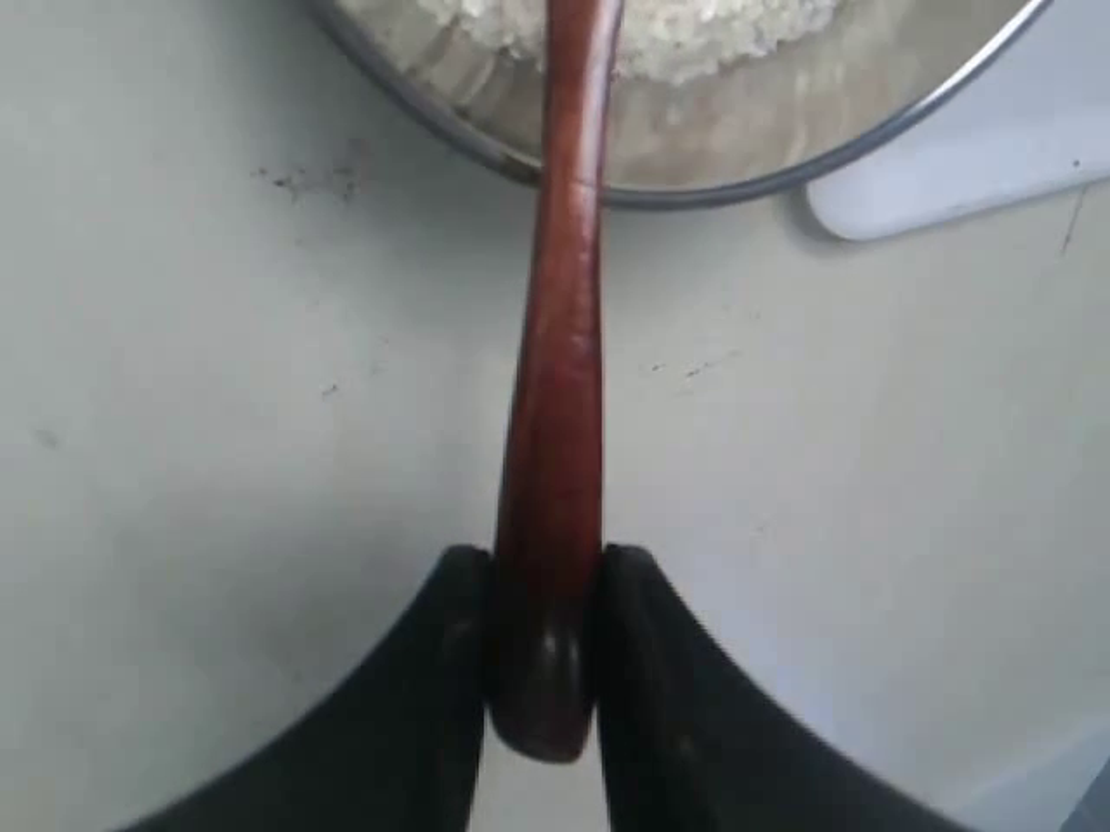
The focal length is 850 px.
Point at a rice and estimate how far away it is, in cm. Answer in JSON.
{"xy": [711, 26], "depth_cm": 13.8}
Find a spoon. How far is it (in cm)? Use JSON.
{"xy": [559, 364], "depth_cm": 10.4}
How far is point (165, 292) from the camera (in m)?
0.167
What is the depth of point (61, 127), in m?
0.143
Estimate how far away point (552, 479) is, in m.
0.105
